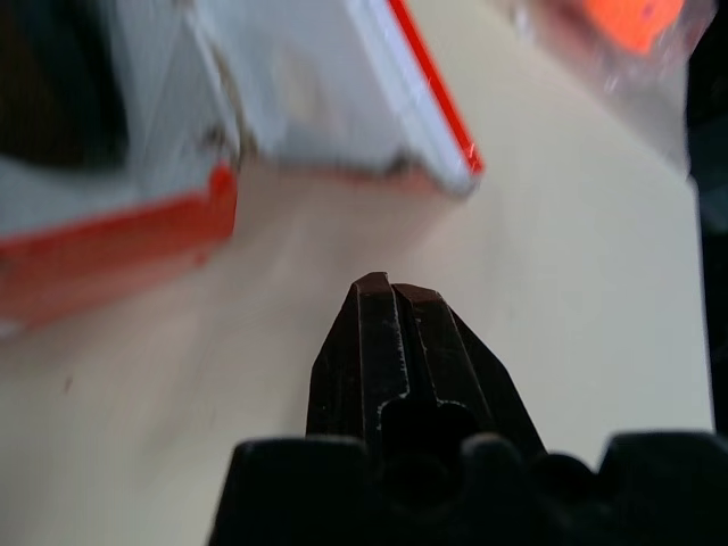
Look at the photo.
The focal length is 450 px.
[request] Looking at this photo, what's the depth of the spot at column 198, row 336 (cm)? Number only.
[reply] 12.2
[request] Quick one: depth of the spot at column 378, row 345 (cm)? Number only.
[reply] 6.9
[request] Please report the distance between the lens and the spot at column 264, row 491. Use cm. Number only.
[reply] 5.0
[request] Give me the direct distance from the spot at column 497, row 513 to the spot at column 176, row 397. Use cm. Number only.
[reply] 9.3
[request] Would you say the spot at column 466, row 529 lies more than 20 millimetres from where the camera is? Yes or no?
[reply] yes
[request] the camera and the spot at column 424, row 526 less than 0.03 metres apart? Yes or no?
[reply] no
